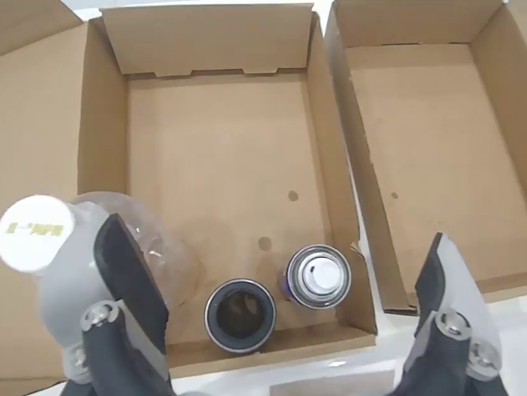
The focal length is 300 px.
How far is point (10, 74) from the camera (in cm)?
27.8
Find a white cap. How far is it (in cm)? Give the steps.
Location: (36, 241)
Opposite edges: (7, 265), (55, 198)
Apparent size = √((55 − 7)² + (265 − 198)²) = 82 px
Actual size ≈ 2.9 cm
Depth = focal length × actual size / apparent size = 300 × 2.9 / 82 = 10.6 cm
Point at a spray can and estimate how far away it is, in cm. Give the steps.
Location: (318, 275)
Opposite edges: (284, 275), (350, 278)
Apparent size = √((350 − 284)² + (278 − 275)²) = 66 px
Actual size ≈ 4.4 cm
Depth = focal length × actual size / apparent size = 300 × 4.4 / 66 = 20.0 cm
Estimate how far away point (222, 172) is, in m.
0.314
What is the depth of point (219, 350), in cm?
23.2
